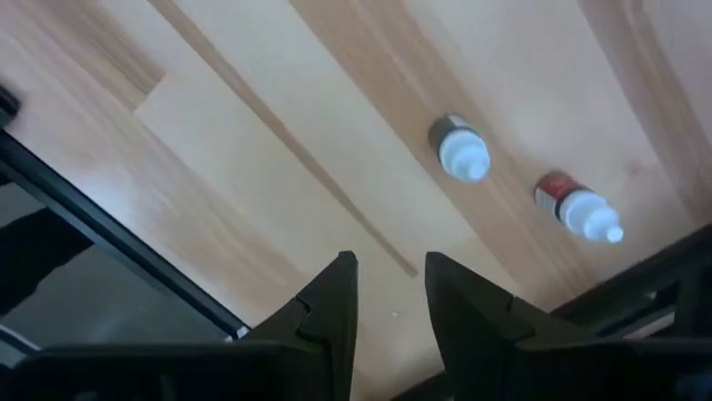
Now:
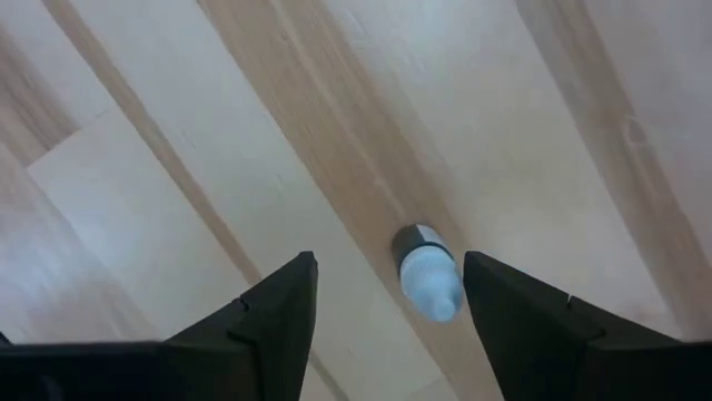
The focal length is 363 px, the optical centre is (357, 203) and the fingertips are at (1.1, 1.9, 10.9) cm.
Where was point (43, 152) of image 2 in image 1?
[144, 97]
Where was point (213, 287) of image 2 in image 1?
[290, 187]
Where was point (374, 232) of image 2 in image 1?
[413, 127]
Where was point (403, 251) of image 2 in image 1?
[439, 137]
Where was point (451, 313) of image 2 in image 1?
[481, 173]
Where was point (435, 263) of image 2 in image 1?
[465, 141]
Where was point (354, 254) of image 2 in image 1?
[398, 147]
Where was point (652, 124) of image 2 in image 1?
out of view
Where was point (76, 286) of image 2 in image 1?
[188, 201]
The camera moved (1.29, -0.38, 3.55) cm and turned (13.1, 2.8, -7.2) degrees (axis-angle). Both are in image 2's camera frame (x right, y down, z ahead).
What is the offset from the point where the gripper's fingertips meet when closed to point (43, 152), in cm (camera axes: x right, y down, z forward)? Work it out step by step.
Match in image 1: (144, 97)
Lens distortion: small
Without the rotation = (144, 97) rotated by (-13.1, -2.8, 7.2) degrees = (140, 155)
Shift in x = 140 - 43 = 97 px
Pixels from centre = 140 - 357 = -217 px
Depth = (focal length * move right - pixels from centre * move ahead) / shift = (363 * 1.29 - (-217) * 3.55) / 97 = (468.27 - (-770.35)) / 97 = 1238.62 / 97 = 12.8 cm
Right of the camera = (x - centre x) * depth / focal length = (43 - 357) * 12.8 / 363 = -11.1 cm
Down from the camera = (y - centre y) * depth / focal length = (152 - 203) * 12.8 / 363 = -1.8 cm
From the fingertips = (right, down, depth) - fingertips = (-11.1, -1.8, 12.8) - (1.1, 1.9, 10.9) = (-12.2, -3.7, 1.9) cm
Between the fingers? no
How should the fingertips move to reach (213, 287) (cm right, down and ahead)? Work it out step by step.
Match in image 1: (290, 187)
Lens distortion: small
Without the rotation = (290, 187) rotated by (-13.1, -2.8, 7.2) degrees = (268, 261)
Shift in x = 268 - 213 = 55 px
Pixels from centre = 268 - 357 = -89 px
Depth = (focal length * move right - pixels from centre * move ahead) / shift = (363 * 1.29 - (-89) * 3.55) / 55 = (468.27 - (-315.95)) / 55 = 784.22 / 55 = 14.3 cm
Right of the camera = (x - centre x) * depth / focal length = (213 - 357) * 14.3 / 363 = -5.7 cm
Down from the camera = (y - centre y) * depth / focal length = (287 - 203) * 14.3 / 363 = 3.3 cm
From the fingertips = (right, down, depth) - fingertips = (-5.7, 3.3, 14.3) - (1.1, 1.9, 10.9) = (-6.8, 1.4, 3.4) cm
Between the fingers? no
